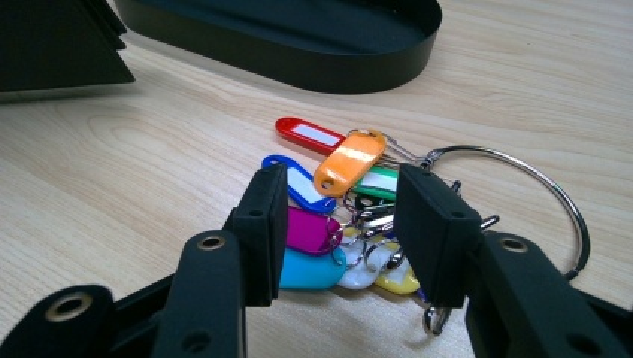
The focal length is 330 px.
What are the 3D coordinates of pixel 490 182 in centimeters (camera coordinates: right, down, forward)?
(9.6, 0.2, 17.8)

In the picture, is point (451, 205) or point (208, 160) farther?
point (208, 160)

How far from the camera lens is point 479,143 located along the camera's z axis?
19.8 cm

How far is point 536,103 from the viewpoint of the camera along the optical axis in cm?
22.6

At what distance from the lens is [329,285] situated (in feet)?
0.421

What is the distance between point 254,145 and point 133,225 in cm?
7.6

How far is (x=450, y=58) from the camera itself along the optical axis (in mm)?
262

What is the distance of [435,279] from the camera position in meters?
0.076

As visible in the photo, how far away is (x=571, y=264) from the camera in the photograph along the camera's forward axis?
147 mm

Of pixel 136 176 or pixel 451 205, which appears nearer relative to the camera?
pixel 451 205

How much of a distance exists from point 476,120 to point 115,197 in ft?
0.716

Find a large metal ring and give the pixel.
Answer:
(523, 187)

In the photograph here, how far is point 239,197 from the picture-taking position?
16.6 centimetres

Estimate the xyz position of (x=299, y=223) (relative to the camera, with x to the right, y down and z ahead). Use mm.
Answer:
(-7, 20, 144)

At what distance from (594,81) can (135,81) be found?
33.7cm

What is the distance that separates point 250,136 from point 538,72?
22.9cm

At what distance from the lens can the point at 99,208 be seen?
0.159 m

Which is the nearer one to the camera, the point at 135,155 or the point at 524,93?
the point at 135,155
